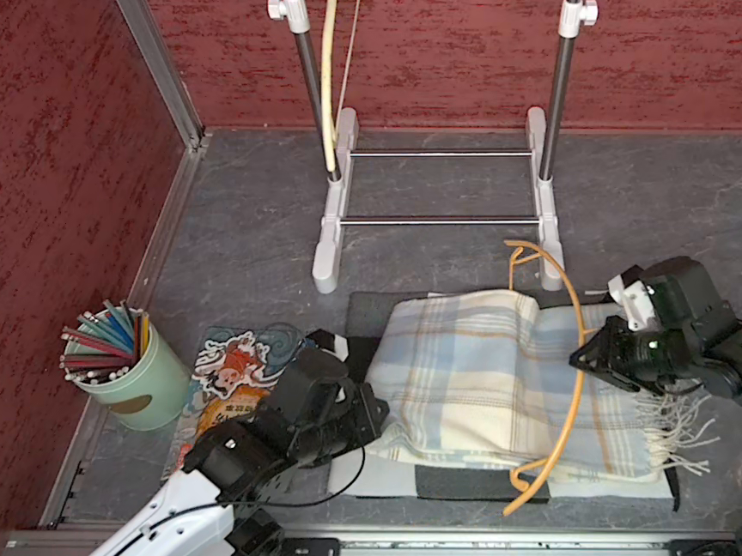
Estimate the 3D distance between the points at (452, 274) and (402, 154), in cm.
27.5
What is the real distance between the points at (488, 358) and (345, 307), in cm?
25.3
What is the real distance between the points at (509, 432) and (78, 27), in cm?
82.9
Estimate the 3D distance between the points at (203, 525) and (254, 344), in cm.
42.3
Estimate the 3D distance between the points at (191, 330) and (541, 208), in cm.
59.6
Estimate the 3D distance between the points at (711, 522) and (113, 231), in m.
0.981
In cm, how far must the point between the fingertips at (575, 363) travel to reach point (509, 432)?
12.1
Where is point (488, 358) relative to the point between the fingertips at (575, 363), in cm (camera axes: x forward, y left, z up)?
7.3, 10.9, -1.3
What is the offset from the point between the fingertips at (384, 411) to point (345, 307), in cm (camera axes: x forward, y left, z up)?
16.0, 8.1, 10.7
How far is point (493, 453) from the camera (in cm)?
76.5
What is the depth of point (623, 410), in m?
0.856
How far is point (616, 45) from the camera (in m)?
1.119
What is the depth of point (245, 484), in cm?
55.9
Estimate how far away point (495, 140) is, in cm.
122.7
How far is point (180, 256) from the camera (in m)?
1.054
